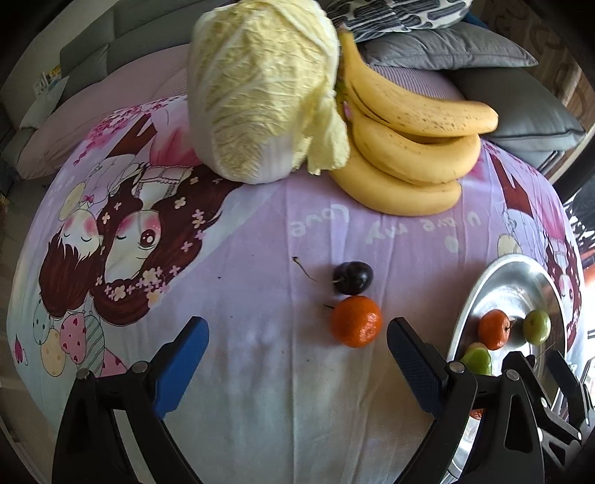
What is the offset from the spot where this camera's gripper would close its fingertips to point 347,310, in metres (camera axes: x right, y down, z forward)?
(0.035, 0.002, 0.018)

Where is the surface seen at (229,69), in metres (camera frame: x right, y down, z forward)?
(-0.036, -0.099, 0.087)

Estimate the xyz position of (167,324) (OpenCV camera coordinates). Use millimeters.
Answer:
(-111, 58, 166)

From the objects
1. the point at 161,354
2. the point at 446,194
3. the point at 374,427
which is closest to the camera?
the point at 161,354

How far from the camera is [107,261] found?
0.19 metres

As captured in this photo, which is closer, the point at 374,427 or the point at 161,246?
the point at 374,427

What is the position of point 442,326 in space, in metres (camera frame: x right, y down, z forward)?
(0.126, 0.061, 0.162)

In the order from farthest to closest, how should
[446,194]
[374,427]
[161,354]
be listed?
[446,194]
[374,427]
[161,354]

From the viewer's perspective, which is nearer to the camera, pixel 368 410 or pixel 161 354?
pixel 161 354

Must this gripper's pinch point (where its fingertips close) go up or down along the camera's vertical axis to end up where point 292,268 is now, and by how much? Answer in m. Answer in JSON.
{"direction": "up", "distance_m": 0.025}

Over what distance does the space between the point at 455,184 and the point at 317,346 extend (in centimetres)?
21.8

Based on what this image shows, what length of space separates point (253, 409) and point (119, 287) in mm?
171

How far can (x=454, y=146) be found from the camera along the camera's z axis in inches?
6.32

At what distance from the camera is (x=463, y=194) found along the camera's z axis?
0.21m

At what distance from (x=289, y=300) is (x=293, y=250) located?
4.2cm

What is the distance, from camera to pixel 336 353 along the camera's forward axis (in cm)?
16.0

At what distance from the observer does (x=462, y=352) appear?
150 mm

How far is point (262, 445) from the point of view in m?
0.13

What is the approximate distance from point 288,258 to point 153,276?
127 millimetres

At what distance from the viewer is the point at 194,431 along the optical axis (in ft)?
0.43

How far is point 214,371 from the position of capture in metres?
0.15

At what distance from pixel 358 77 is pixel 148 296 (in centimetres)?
25.1

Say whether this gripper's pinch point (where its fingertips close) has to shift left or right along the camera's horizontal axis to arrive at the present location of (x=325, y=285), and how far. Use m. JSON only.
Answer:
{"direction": "right", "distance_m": 0.023}

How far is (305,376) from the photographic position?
6.04 inches

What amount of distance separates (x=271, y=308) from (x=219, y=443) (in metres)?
0.12

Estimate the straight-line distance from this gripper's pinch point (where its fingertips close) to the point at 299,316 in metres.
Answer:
0.04
